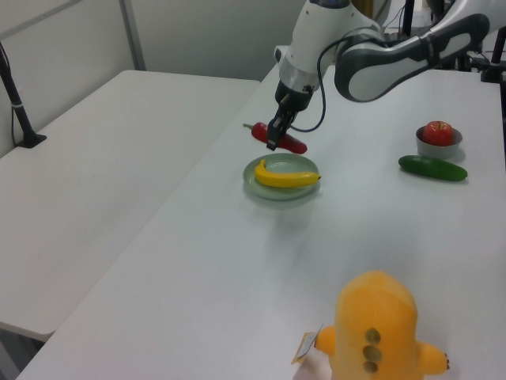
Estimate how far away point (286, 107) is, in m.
0.990
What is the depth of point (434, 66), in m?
0.824
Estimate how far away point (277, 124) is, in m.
0.998
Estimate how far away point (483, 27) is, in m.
0.785
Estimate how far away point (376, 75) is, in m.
0.818
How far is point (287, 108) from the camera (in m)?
0.990
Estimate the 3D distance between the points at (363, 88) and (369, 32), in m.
0.114
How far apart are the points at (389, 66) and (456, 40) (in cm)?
11.3
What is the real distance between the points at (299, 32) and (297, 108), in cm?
16.5
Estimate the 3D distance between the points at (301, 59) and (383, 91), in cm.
16.5
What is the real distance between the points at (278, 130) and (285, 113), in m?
0.037
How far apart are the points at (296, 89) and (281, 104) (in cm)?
5.7
